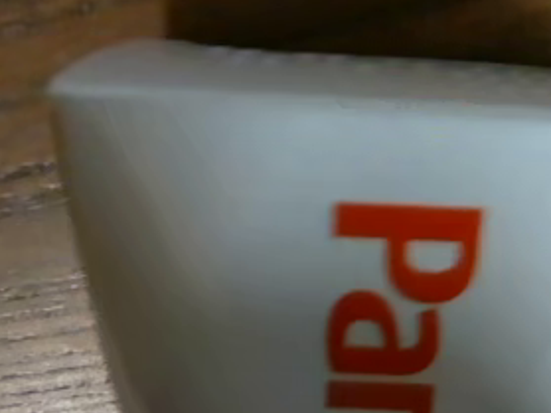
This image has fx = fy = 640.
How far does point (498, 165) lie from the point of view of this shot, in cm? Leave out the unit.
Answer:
5.0
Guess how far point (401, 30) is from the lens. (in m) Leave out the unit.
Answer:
0.069
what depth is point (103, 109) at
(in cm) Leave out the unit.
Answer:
5.5
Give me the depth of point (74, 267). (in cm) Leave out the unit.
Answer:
8.5
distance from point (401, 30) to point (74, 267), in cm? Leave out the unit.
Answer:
5.0
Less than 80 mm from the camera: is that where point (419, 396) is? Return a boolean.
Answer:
True
